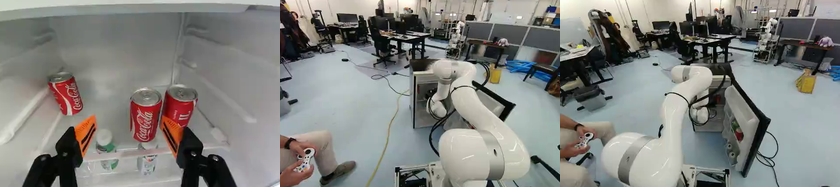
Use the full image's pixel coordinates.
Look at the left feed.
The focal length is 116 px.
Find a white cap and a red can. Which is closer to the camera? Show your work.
White cap: pixel (103, 136), depth ≈ 30.4 cm
Red can: pixel (144, 116), depth ≈ 19.9 cm
Comparison: 19.9 < 30.4
Closer: red can
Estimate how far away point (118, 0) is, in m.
0.10
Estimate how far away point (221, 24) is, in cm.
22.8
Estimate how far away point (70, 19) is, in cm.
31.6
